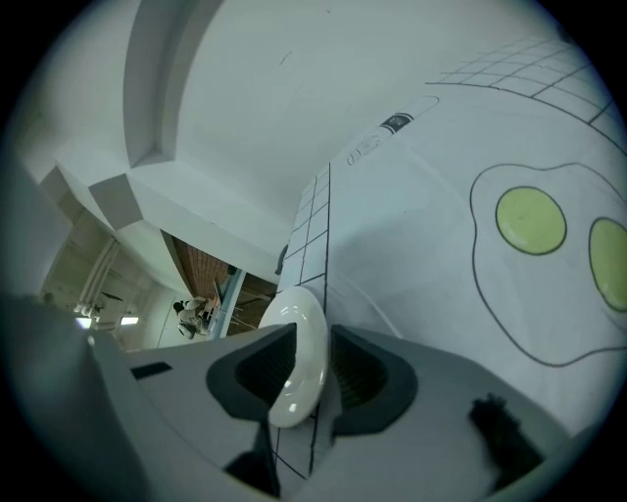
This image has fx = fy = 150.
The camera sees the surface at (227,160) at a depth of 50.0 centimetres.
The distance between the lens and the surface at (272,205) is 68.2 centimetres.
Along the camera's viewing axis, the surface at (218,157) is 48.8 centimetres out.
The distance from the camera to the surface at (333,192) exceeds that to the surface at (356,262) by 11.4 centimetres.
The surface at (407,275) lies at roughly 8.8 centimetres from the camera.
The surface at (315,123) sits 37.5 centimetres from the camera.
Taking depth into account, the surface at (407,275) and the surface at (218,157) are 72.2 centimetres apart.
